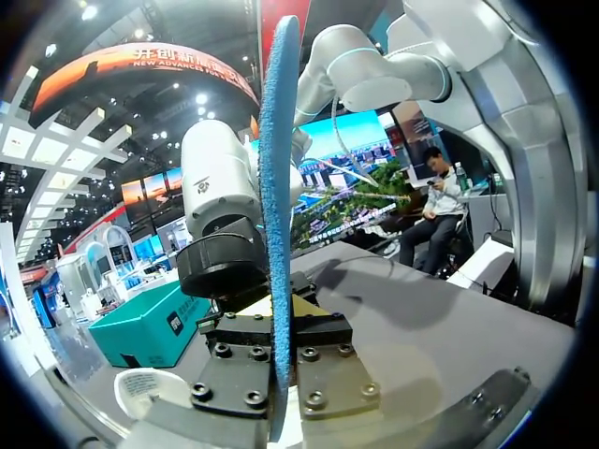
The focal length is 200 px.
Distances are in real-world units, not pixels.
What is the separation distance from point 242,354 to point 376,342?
271mm

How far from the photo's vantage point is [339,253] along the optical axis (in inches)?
30.52

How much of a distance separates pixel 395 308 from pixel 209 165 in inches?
14.93

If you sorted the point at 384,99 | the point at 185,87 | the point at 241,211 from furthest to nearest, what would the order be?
the point at 185,87 → the point at 384,99 → the point at 241,211

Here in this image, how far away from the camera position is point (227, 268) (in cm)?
12.8

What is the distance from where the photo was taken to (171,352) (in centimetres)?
32.7

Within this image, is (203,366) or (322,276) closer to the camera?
(203,366)

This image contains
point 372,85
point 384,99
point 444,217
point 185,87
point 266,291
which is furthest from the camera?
point 185,87

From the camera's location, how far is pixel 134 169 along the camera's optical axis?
499.1cm

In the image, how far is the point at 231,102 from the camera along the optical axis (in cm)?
469.2

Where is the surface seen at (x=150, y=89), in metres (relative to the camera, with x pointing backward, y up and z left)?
(-2.903, 3.160, 3.344)

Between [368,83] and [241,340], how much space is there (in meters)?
0.369

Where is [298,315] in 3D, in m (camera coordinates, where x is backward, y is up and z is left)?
(-0.085, -0.043, -0.003)

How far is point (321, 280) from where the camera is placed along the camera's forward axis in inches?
22.83

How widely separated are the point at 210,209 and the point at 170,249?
21.235ft

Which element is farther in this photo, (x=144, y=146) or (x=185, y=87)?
(x=144, y=146)

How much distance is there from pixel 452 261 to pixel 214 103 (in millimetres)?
6053

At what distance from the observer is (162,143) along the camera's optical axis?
4.914 meters

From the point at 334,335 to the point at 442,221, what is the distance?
1.701 meters

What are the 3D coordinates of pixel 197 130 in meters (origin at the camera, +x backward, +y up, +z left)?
(-0.254, 0.143, 0.146)

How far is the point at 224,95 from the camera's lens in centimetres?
434.0

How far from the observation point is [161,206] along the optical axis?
555.2 cm

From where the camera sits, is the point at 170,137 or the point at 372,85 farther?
the point at 170,137
